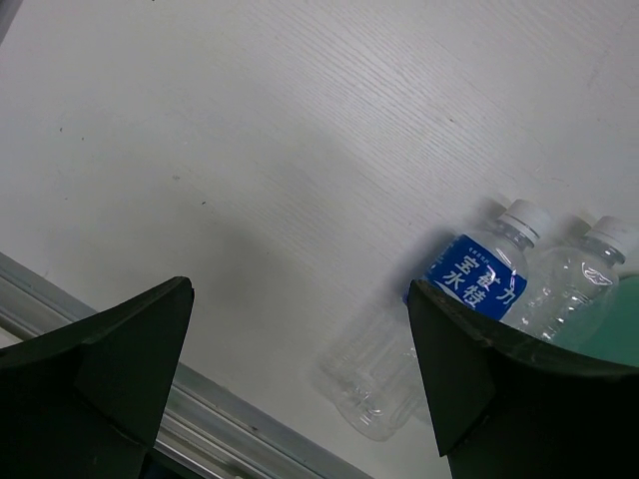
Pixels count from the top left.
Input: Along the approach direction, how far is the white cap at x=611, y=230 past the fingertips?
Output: In the pointing direction, the distance still to close between the jaws and the white cap at x=611, y=230 is 10.3cm.
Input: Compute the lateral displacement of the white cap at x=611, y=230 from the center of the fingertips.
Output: Seen from the wrist camera, the white cap at x=611, y=230 is offset from the fingertips by 21.9cm right.
